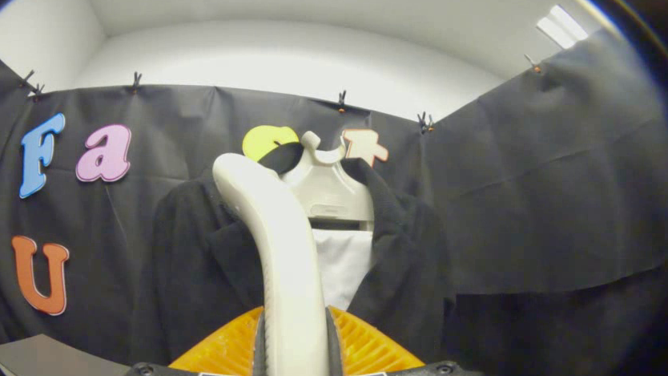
How far is point (x=383, y=124) from me, looking through this camera? Give it in centimeters. Roughly is fine.

101

Please tell me whether the white shirt or point (x=288, y=265) is farther from the camera.

white shirt

What's the z-distance of the dark jacket near (x=198, y=265) from the camera? Give it in centimeters. Roughly is fine.

21

